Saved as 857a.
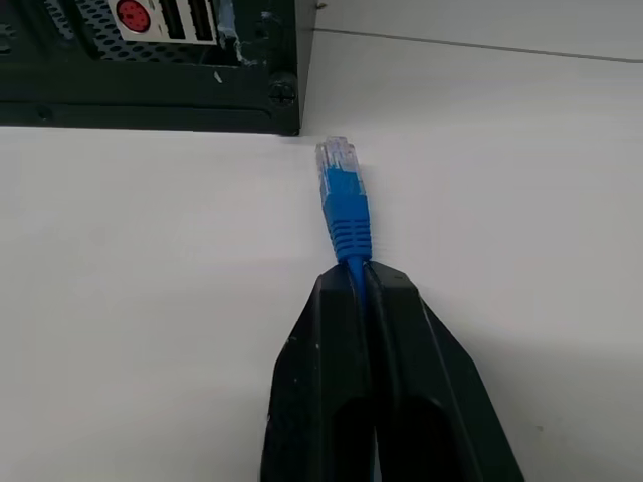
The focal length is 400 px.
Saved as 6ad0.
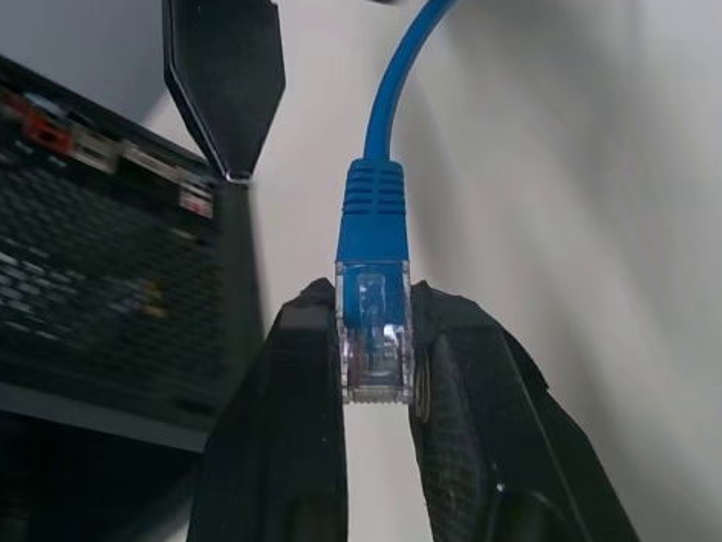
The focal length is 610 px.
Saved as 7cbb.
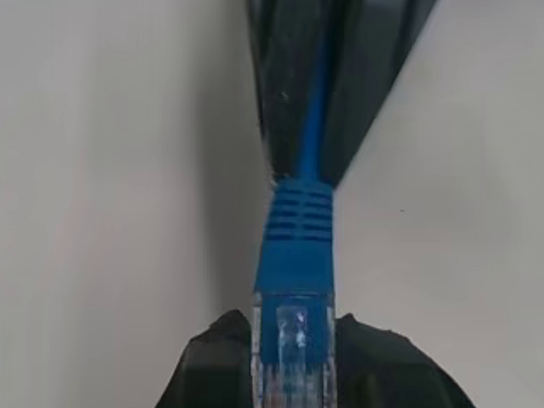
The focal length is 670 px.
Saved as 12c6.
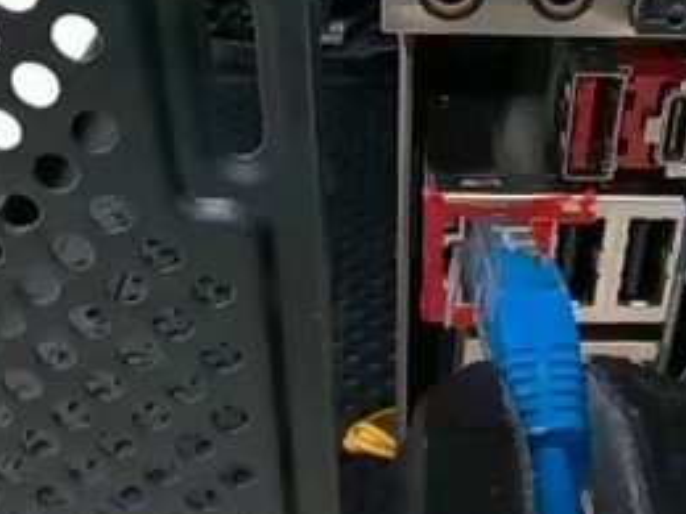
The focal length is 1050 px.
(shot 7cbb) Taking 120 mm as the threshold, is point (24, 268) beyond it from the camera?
Yep.
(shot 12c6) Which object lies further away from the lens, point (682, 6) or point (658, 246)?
Point (658, 246).
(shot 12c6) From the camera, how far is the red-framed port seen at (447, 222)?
About 129 mm.
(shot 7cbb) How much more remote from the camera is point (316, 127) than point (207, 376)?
About 27 mm.
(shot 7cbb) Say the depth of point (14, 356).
About 162 mm.
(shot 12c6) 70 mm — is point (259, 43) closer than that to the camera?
Nope.
